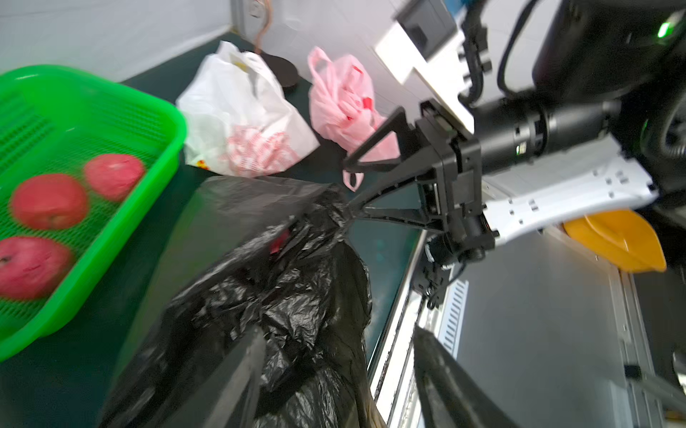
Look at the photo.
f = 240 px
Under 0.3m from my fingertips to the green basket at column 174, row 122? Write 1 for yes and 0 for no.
0
